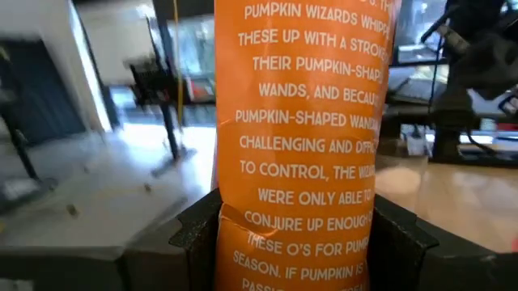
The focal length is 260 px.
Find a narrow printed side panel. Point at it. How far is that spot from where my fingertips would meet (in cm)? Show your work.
Where the fingertips would meet: pixel (285, 193), depth ≈ 11.0 cm
Narrow printed side panel: pixel (299, 186), depth ≈ 6.6 cm
Forward = object depth - fingertip depth = 6.6 - 11.0 = -4.4 cm
Right of the fingertips ≈ 0.0 cm
Down from the fingertips ≈ -0.9 cm
Distance = √(forward² + right² + down²) = √((-4.4)² + 0.0² + (-0.9)²) = 4.5 cm
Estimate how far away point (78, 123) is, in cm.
371.7
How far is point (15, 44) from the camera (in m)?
2.99
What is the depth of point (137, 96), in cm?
225.9
